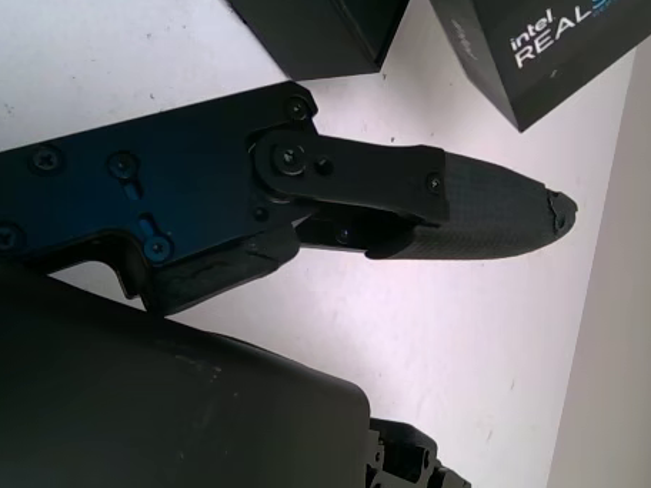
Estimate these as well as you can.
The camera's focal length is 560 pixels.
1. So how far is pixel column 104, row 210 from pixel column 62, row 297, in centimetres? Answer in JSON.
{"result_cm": 1.7}
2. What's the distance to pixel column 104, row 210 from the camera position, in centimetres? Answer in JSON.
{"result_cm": 7.3}
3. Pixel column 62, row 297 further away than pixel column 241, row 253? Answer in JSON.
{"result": false}
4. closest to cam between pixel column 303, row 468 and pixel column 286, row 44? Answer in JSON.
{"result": "pixel column 303, row 468"}
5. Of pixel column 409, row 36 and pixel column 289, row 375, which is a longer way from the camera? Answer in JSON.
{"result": "pixel column 409, row 36"}
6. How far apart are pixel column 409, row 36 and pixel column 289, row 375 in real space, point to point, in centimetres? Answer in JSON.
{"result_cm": 19.8}
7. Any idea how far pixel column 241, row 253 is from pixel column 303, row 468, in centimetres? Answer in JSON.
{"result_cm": 3.4}
